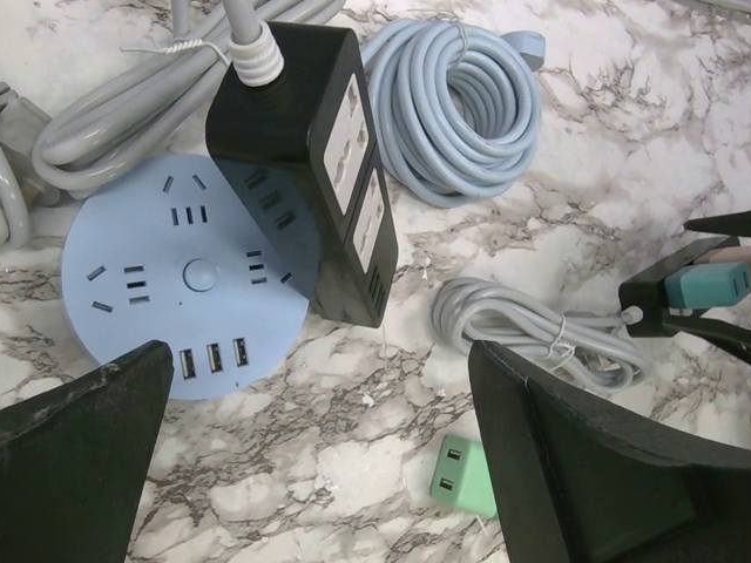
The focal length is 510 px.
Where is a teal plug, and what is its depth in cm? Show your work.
Location: (706, 286)
Edges: (707, 263), (710, 308)
Span in pixels = √((710 - 707)² + (308 - 263)²) = 45 px
Physical span ≈ 3.4 cm
Depth = focal length · physical span / span in pixels = 510 · 3.4 / 45 = 38.5 cm
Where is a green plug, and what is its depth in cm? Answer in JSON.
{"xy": [461, 489], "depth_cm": 29.7}
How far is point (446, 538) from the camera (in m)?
0.320
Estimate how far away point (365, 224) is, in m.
0.202
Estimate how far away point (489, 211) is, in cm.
35.6
